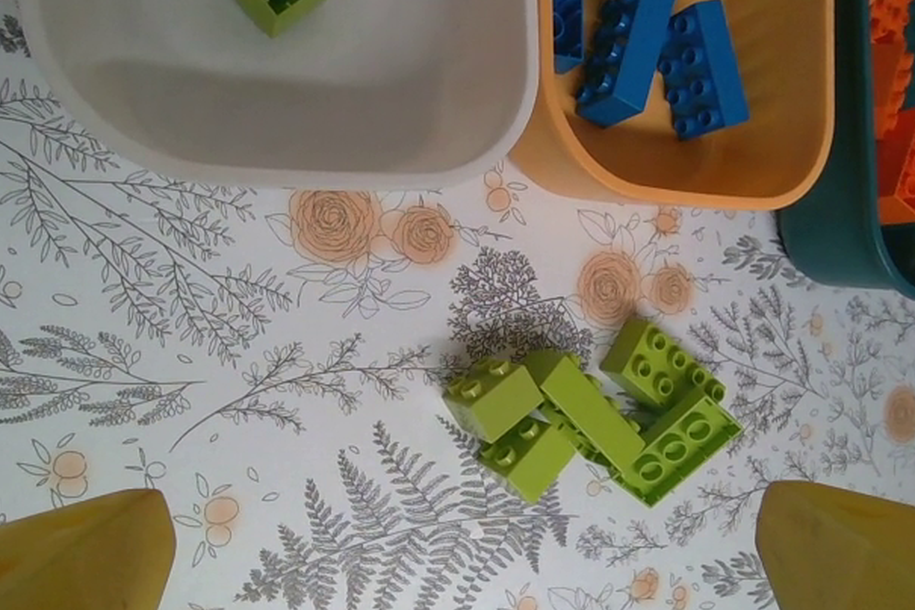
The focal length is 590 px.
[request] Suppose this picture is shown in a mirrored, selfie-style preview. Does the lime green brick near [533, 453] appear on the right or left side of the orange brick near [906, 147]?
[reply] right
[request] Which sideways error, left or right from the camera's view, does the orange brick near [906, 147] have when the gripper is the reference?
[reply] right
